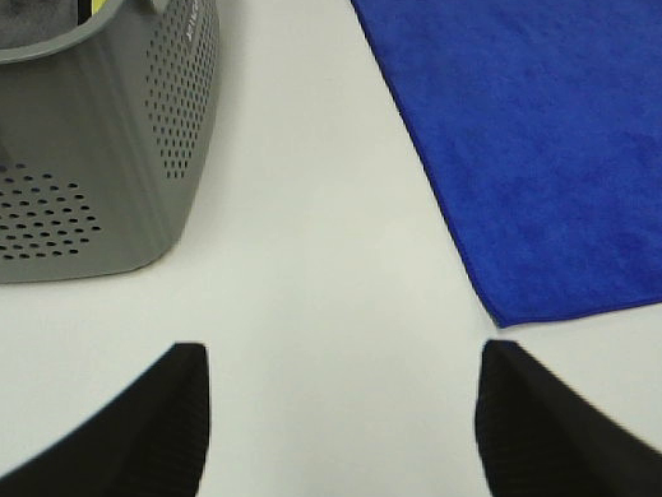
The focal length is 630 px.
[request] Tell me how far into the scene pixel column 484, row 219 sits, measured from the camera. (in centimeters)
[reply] ~46 centimeters
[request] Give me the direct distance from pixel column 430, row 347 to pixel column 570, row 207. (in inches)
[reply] ~6 inches
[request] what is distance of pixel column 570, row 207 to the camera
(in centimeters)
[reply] ~47 centimeters
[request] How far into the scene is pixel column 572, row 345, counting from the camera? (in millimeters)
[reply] ~403 millimeters
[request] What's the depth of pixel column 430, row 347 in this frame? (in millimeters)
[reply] ~405 millimeters
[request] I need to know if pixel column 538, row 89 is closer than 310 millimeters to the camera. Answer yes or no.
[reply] no
